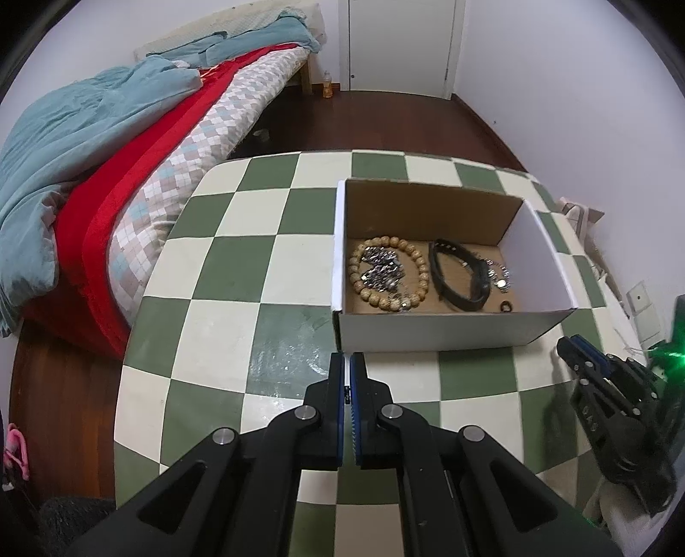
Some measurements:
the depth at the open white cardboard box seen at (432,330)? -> 15.9 cm.
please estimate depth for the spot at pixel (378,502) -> 14.1 cm.
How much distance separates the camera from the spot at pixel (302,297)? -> 22.7 cm.
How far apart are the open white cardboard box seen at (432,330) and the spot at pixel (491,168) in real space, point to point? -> 33.6 cm.
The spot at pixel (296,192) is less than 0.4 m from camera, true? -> Yep.
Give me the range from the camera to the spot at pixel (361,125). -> 130.8 cm.
